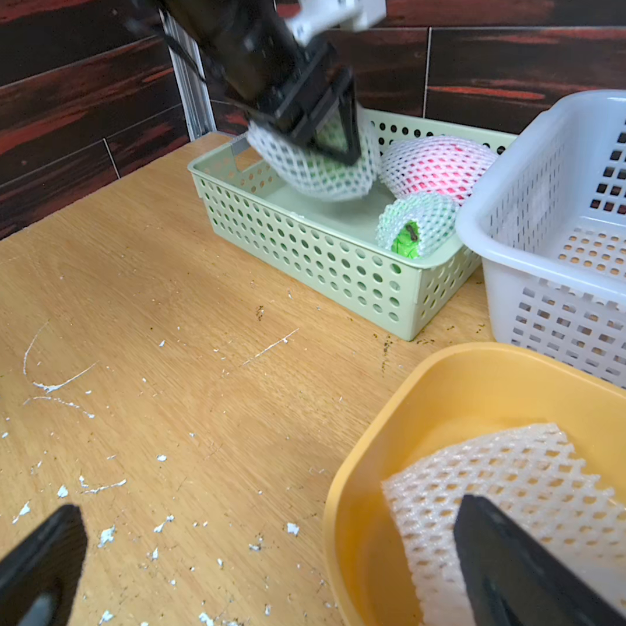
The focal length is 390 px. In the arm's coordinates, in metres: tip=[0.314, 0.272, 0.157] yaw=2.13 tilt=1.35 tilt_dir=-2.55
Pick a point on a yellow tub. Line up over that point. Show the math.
Yellow tub: at (485, 375)
Going straight down, the gripper lands: below the picture
Offset right in the picture ≈ 0.117 m
Offset up in the picture ≈ 0.111 m
Picture right, in the arm's axes = (cos(yaw), sin(yaw)) = (cos(2.13), sin(2.13)) = (-0.531, 0.848)
Picture up, in the arm's axes = (-sin(yaw), cos(yaw)) = (-0.848, -0.531)
Move = offset right · picture right + offset up · picture up = 0.117 · (-0.531, 0.848) + 0.111 · (-0.848, -0.531) = (-0.156, 0.040) m
Target = tip + move = (0.314, 0.272) + (-0.156, 0.040) = (0.158, 0.312) m
Length of the move = √((-0.156)² + 0.040²) = 0.161 m
Lined up to begin with (within 0.02 m)? 0.161 ≥ 0.02, so no
